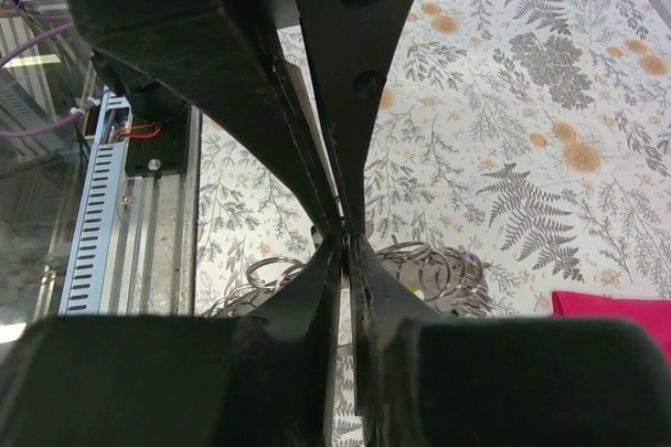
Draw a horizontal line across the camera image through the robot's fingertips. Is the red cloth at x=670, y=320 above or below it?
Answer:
below
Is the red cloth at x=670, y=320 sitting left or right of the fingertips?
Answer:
right
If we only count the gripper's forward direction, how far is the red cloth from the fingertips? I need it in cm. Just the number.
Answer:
8.8
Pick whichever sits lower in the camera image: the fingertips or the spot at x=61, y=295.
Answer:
the spot at x=61, y=295
